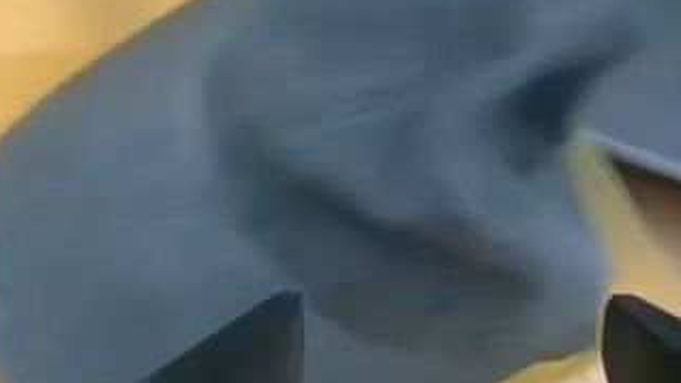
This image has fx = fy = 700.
which one is more distant the spot at pixel (x=532, y=349) or the spot at pixel (x=281, y=197)
Reply in plain English. -> The spot at pixel (x=532, y=349), it's more distant.
Distance from the spot at pixel (x=532, y=349) to the spot at pixel (x=437, y=341)? Reply in plain English. -> They're about 3.8 centimeters apart.
What's the distance between the spot at pixel (x=360, y=88) and the spot at pixel (x=28, y=322)? Reply in plain English. -> About 10.3 centimeters.
Tell me the distance from the viewpoint to the spot at pixel (x=28, y=322). Reply in plain English. -> The spot at pixel (x=28, y=322) sits about 18.1 centimeters away.
If I'm looking through this camera, how far away is the spot at pixel (x=279, y=178)? Reply in plain English. -> That's 17.1 centimeters.
How far back from the lens is the spot at pixel (x=437, y=341)? Reply in plain English. -> The camera is 19.2 centimeters from the spot at pixel (x=437, y=341).
Along the viewing direction, how far away is the spot at pixel (x=360, y=88)? Reply in plain English. -> Close to 16.3 centimeters.
Report the point-to-point distance between the spot at pixel (x=281, y=197) and the spot at pixel (x=178, y=206). Reply in plain English. -> I'd say 3.1 centimeters.
